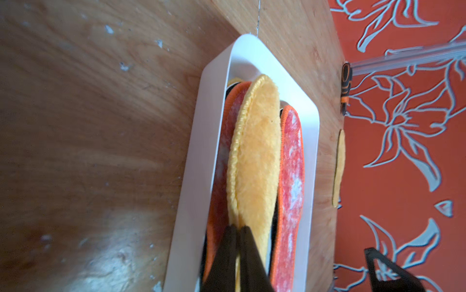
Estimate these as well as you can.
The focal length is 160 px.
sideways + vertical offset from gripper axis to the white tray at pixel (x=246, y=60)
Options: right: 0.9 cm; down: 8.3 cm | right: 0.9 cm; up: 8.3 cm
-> right: 0.9 cm; up: 8.3 cm
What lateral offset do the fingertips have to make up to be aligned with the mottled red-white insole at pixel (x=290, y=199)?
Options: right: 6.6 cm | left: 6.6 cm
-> right: 6.6 cm
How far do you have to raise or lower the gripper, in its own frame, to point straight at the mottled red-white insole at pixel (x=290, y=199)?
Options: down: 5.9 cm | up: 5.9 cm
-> down: 5.9 cm
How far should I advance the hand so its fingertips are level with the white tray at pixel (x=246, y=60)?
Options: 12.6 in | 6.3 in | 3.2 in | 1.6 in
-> 3.2 in
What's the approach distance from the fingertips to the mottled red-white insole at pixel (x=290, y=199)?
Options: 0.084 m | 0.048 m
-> 0.084 m
